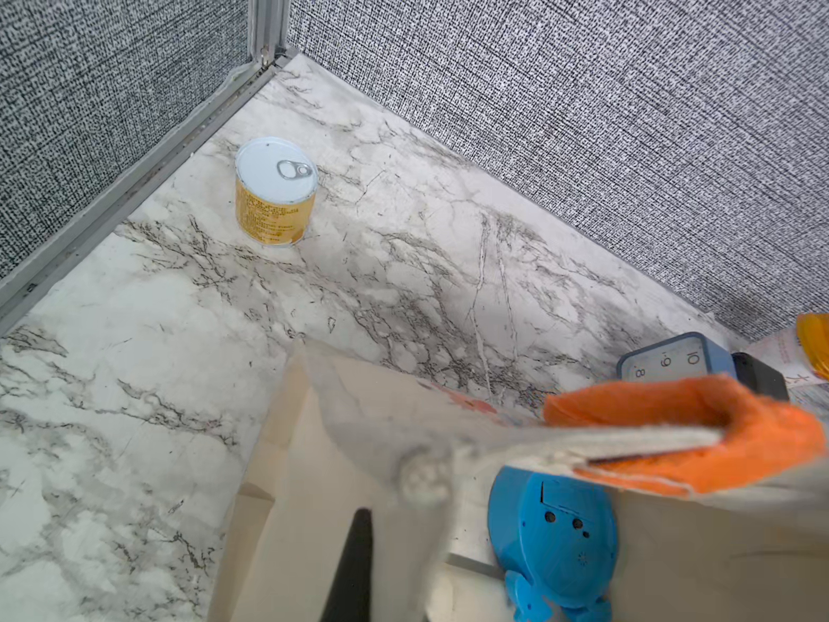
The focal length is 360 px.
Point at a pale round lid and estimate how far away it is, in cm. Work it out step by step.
Location: (276, 171)
Edge pixels: (236, 170), (316, 170)
Size in the image = 316 − 236 = 80 px
Physical size ≈ 7.3 cm
Depth = focal length × physical size / size in the image = 360 × 7.3 / 80 = 32.9 cm
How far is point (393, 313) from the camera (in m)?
0.376
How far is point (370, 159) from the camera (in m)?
0.460
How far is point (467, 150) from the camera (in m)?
0.550
